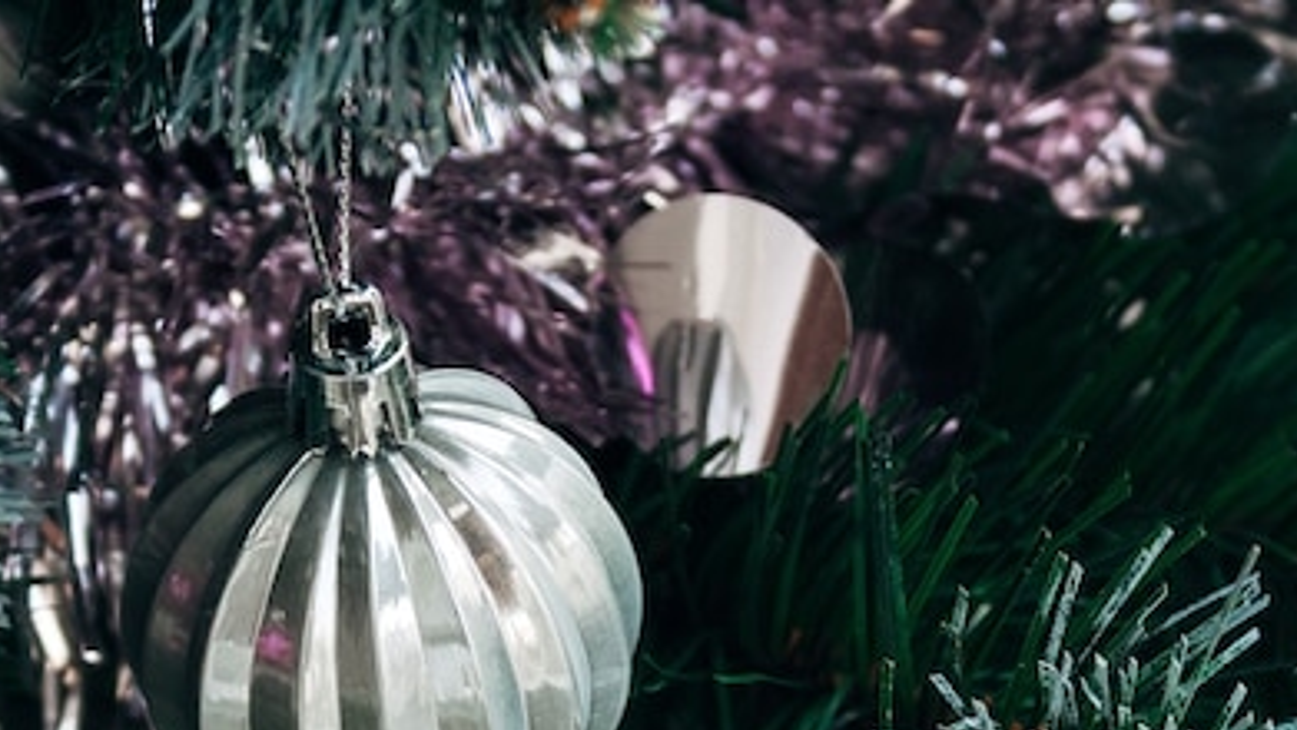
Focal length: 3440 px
Question: Tell me the distance between the camera and the silver christmas bauble.
(A) 388 mm (B) 148 mm (C) 91 mm (D) 239 mm
Answer: (A)

Question: Can you tell how far the ornament cap is from the camera?
(A) 225 mm (B) 392 mm (C) 130 mm (D) 682 mm
Answer: (B)

Question: I'm checking: the hanging string at (343, 207) further than 200 mm from the camera?
(A) Yes (B) No
Answer: (A)

